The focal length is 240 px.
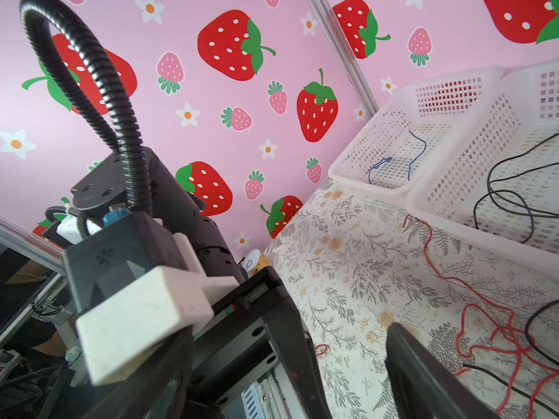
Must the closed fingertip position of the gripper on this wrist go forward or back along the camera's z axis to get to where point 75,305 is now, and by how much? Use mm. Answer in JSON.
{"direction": "back", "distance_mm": 18}

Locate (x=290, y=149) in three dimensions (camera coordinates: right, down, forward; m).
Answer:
(0.040, -0.199, 0.824)

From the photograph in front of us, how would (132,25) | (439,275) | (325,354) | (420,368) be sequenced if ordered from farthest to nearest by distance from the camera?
(132,25), (325,354), (439,275), (420,368)

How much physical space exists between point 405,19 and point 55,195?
990 millimetres

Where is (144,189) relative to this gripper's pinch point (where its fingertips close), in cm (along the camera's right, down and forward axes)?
(-6.3, -5.7, 0.9)

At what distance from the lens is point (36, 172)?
0.598 metres

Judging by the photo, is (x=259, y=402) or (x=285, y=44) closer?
(x=259, y=402)

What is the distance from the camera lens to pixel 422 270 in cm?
41.6

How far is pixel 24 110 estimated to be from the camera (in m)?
0.561

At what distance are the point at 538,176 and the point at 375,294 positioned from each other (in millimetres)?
332

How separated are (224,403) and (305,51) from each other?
2.823 ft

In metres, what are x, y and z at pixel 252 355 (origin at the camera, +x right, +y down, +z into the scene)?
(-0.015, 0.076, 0.133)

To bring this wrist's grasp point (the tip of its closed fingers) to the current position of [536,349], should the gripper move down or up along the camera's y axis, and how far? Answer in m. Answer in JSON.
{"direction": "down", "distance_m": 0.105}

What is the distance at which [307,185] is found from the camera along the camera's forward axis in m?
0.889

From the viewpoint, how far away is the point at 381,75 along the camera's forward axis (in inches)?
30.09

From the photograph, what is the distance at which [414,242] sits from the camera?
1.511 feet

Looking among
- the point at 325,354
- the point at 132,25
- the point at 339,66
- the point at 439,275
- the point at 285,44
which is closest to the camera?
the point at 439,275

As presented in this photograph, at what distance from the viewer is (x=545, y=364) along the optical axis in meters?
0.260

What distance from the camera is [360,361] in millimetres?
397

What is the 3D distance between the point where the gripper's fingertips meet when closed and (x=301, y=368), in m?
0.024

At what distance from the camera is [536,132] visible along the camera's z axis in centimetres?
42.0

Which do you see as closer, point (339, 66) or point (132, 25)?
point (132, 25)

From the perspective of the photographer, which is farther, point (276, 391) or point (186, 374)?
point (276, 391)

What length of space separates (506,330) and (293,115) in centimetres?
71.7

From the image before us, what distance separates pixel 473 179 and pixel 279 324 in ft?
1.603

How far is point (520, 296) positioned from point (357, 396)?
0.884 feet

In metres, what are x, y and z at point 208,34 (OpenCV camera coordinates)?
(-0.193, -0.452, 0.649)
